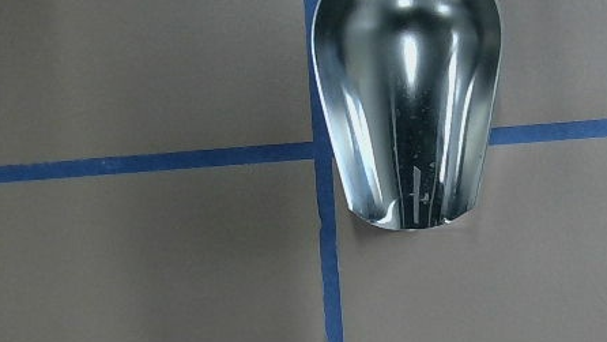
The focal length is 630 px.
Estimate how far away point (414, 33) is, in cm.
32.1
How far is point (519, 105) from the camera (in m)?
0.356
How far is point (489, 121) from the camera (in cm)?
32.8
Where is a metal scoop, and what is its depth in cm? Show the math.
Position in the image: (406, 94)
Opposite edges: (315, 66), (498, 66)
Size in pixels = 498 − 315 = 183 px
Real size ≈ 9.4 cm
Depth = focal length × real size / size in pixels = 630 × 9.4 / 183 = 32.4 cm
